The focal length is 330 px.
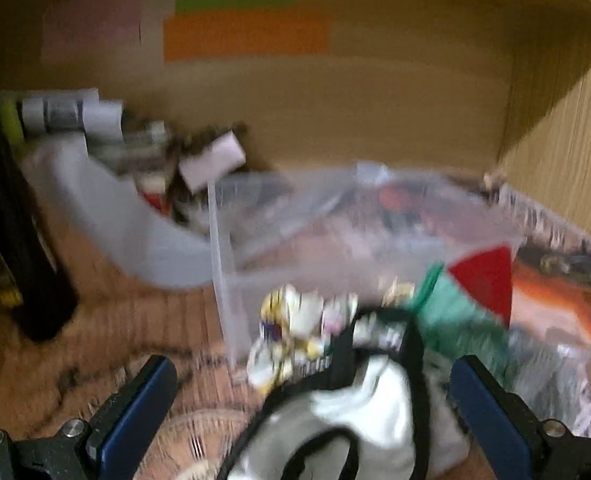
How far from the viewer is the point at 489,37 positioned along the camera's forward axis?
0.374 metres

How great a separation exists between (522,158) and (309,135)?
0.342m

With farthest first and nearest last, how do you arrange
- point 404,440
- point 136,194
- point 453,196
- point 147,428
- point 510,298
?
point 453,196, point 136,194, point 510,298, point 404,440, point 147,428

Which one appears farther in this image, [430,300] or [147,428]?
[430,300]

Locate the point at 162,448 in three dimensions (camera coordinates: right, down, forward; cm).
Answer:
(-8.1, 12.1, 15.5)

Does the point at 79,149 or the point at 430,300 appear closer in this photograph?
the point at 430,300

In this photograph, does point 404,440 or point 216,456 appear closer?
point 404,440

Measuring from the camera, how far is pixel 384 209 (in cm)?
42.3

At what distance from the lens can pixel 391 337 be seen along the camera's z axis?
0.138 meters

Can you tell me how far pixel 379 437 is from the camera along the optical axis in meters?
0.131

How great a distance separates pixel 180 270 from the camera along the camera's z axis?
11.90 inches

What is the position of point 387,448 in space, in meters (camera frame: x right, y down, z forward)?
(0.043, 0.098, 0.128)

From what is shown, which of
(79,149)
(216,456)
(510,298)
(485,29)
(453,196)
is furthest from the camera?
(485,29)

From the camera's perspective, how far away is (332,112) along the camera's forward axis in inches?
16.46

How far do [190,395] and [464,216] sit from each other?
303mm

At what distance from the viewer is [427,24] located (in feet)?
1.186

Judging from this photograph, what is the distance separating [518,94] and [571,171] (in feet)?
0.528

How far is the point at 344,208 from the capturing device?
415 mm

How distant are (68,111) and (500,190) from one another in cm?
61.8

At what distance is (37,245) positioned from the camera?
0.220m

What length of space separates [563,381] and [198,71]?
47.4 cm

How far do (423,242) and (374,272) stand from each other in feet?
0.617

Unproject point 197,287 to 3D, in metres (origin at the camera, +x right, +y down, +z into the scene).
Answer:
(-0.089, 0.043, 0.290)
